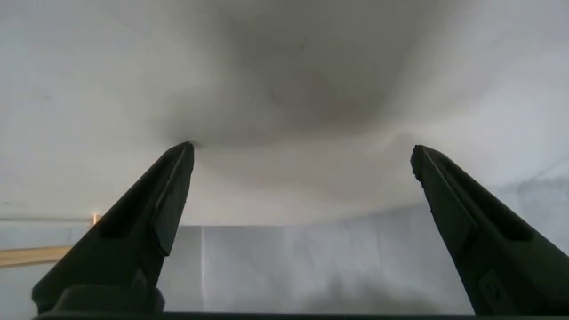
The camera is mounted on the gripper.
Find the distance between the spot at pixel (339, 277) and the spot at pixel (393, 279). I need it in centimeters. 12.6 cm.
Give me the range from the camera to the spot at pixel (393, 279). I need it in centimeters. 63.9 cm.
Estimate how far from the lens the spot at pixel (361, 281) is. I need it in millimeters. 674 mm.
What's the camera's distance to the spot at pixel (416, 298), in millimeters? 610 mm.
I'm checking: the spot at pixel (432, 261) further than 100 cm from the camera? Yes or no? No.
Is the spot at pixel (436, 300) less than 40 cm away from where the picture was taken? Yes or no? No.
